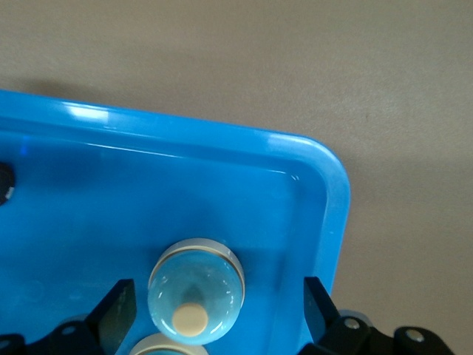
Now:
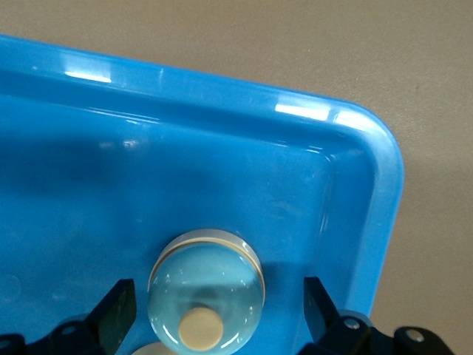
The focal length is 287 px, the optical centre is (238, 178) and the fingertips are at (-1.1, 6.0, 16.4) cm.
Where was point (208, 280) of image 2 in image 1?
[196, 281]
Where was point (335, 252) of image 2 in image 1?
[301, 254]
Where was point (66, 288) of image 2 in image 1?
[80, 290]
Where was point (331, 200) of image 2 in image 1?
[297, 211]
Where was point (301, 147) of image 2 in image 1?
[270, 169]
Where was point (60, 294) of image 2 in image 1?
[76, 295]
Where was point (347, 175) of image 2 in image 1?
[308, 192]
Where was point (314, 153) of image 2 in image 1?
[281, 173]
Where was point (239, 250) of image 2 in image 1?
[222, 255]
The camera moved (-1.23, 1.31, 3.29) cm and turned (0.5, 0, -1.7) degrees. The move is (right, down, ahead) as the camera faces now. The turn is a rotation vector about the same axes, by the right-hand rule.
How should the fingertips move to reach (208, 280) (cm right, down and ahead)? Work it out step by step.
In image 1: (196, 281)
Lens distortion: small
Corrected for the turn = (196, 281) rotated by (-0.5, 0, 1.7) degrees = (193, 283)
Shift in x = 193 - 208 = -15 px
Pixels from centre = 193 - 238 = -45 px
Depth = (focal length * move right - pixels from centre * move ahead) / shift = (287 * (-1.23) - (-45) * 3.29) / (-15) = (-353.01 - (-148.05)) / (-15) = -204.96 / (-15) = 13.7 cm
Right of the camera = (x - centre x) * depth / focal length = (208 - 238) * 13.7 / 287 = -1.4 cm
Down from the camera = (y - centre y) * depth / focal length = (280 - 178) * 13.7 / 287 = 4.9 cm
Offset = (right, down, depth) - fingertips = (-1.4, 4.9, 13.7) - (-1.1, 6.0, 16.4) = (-0.3, -1.1, -2.7) cm
Between the fingers? maybe
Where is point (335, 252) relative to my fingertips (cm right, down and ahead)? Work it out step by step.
In image 1: (301, 254)
Lens distortion: small
Corrected for the turn = (301, 254) rotated by (-0.5, 0, 1.7) degrees = (299, 259)
Shift in x = 299 - 335 = -36 px
Pixels from centre = 299 - 238 = 61 px
Depth = (focal length * move right - pixels from centre * move ahead) / shift = (287 * (-1.23) - 61 * 3.29) / (-36) = (-353.01 - 200.69) / (-36) = -553.7 / (-36) = 15.4 cm
Right of the camera = (x - centre x) * depth / focal length = (335 - 238) * 15.4 / 287 = 5.2 cm
Down from the camera = (y - centre y) * depth / focal length = (252 - 178) * 15.4 / 287 = 4.0 cm
Offset = (right, down, depth) - fingertips = (5.2, 4.0, 15.4) - (-1.1, 6.0, 16.4) = (6.3, -2.0, -1.0) cm
Between the fingers? no
